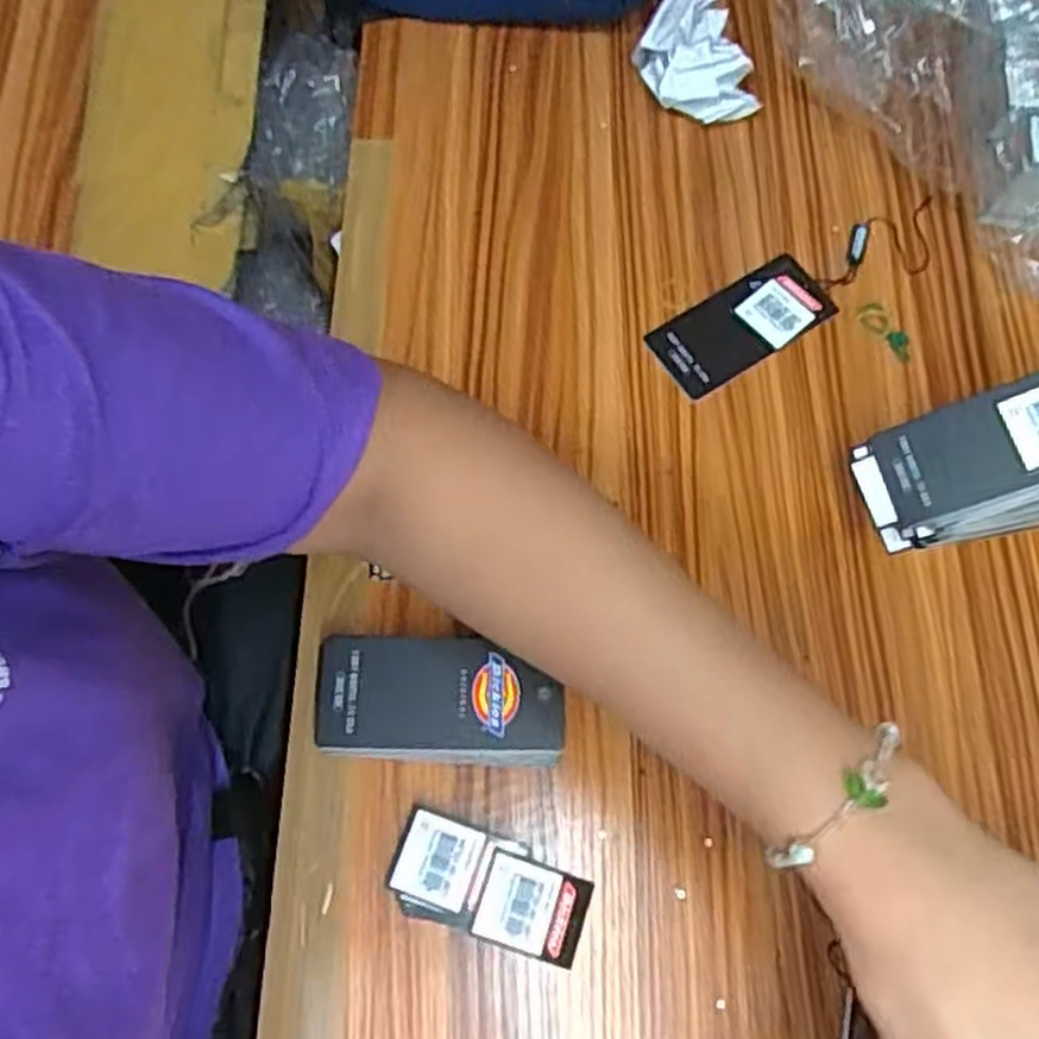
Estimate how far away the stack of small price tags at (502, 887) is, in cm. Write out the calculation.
Edges: (395, 851), (585, 920)
Real size ≈ 9.0 cm
Apparent size = √((585 - 395)² + (920 - 851)²) = 202 px
Focal length ≈ 900 px
Distance from the camera = focal length × real size / apparent size = 900 × 9.0 / 202 = 40.1 cm
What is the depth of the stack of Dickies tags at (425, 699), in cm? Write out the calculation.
Edges: (316, 689), (564, 706)
Real size ≈ 11.4 cm
Apparent size = √((564 - 316)² + (706 - 689)²) = 249 px
Distance from the camera = focal length × real size / apparent size = 900 × 11.4 / 249 = 41.2 cm
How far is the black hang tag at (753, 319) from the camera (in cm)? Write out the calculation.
Edges: (668, 374), (819, 283)
Real size ≈ 10.1 cm
Apparent size = √((819 - 668)² + (374 - 283)²) = 176 px
Distance from the camera = focal length × real size / apparent size = 900 × 10.1 / 176 = 51.6 cm
